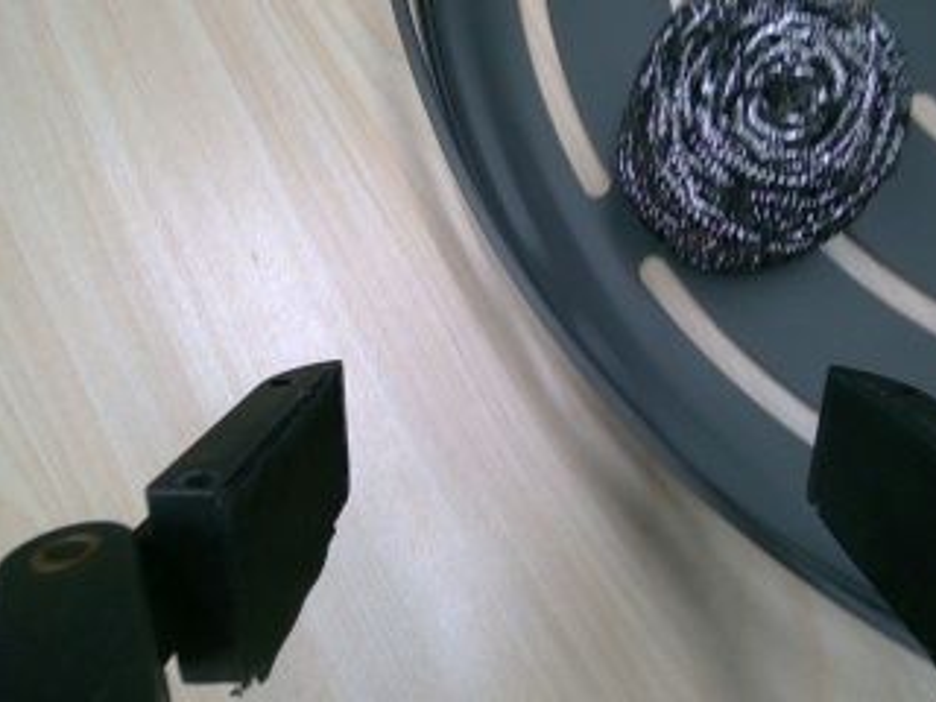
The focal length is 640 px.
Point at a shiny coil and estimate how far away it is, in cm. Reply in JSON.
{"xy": [764, 133], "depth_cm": 12.9}
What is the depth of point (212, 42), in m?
0.186
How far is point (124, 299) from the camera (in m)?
0.186
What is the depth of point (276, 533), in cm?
7.3
